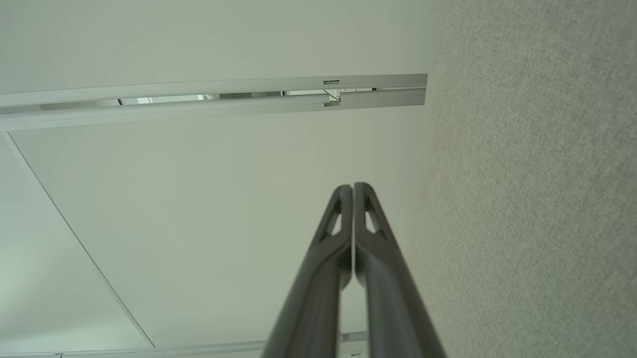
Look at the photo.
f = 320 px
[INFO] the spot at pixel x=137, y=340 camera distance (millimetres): 1270
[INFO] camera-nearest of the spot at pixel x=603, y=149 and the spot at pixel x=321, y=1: spot at pixel x=603, y=149
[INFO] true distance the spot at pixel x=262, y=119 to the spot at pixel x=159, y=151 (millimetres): 275
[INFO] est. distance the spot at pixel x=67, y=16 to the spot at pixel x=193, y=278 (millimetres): 787
